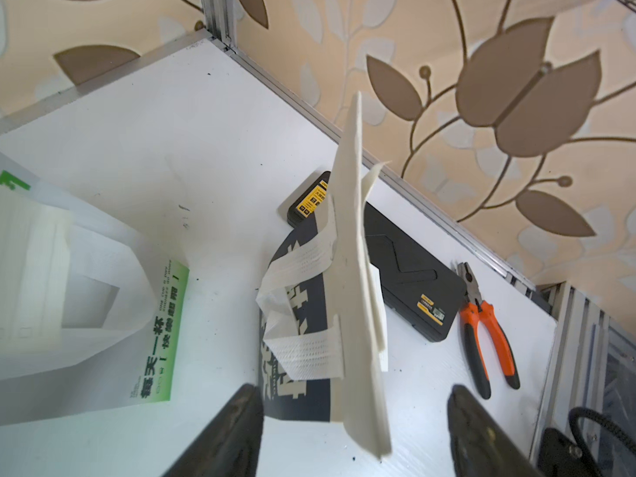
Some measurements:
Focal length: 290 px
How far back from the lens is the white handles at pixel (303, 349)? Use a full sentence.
The z-distance from the camera to the white handles at pixel (303, 349) is 7.4 in.
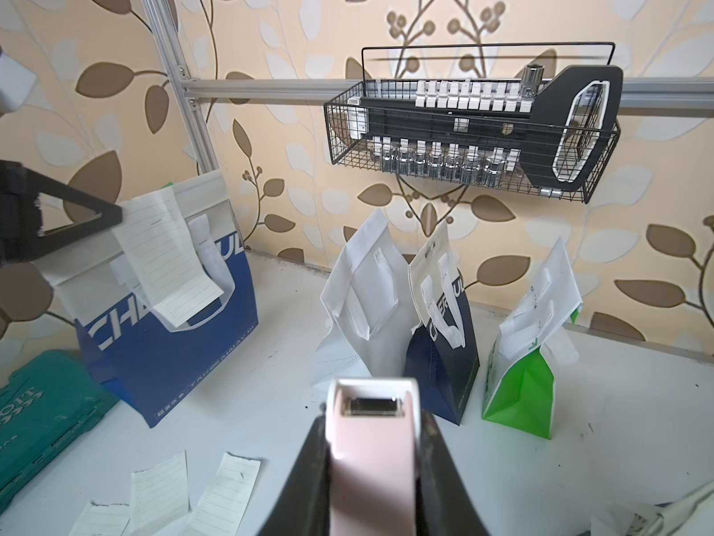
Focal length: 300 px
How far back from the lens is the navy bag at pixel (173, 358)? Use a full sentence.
The z-distance from the camera to the navy bag at pixel (173, 358) is 16.8 in.
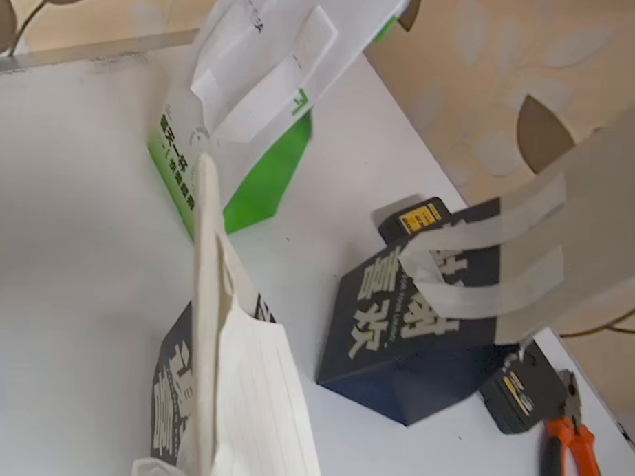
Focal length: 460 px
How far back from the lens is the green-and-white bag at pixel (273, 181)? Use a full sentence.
The z-distance from the camera to the green-and-white bag at pixel (273, 181) is 16.7 in.
